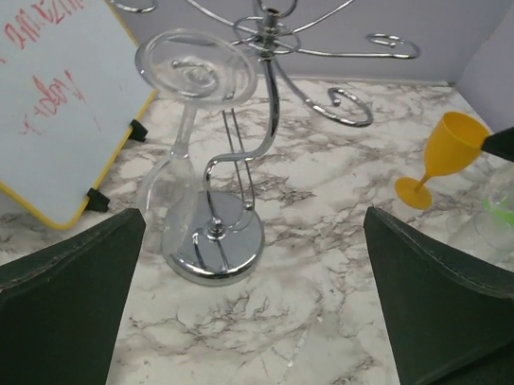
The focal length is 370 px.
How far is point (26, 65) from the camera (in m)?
0.45
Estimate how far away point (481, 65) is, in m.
0.98
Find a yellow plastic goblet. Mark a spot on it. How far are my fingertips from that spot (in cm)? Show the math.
Where the fingertips would meet: pixel (254, 216), depth ≈ 14.9 cm
Yellow plastic goblet: pixel (443, 158), depth ≈ 59.0 cm
Ahead = object depth - fingertip depth = 59.0 - 14.9 = 44.1 cm
Right of the fingertips ≈ 28.2 cm
Down from the fingertips ≈ -3.6 cm
Straight-line distance = √(ahead² + right² + down²) = √(44.1² + 28.2² + (-3.6)²) = 52.5 cm
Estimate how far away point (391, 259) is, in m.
0.12
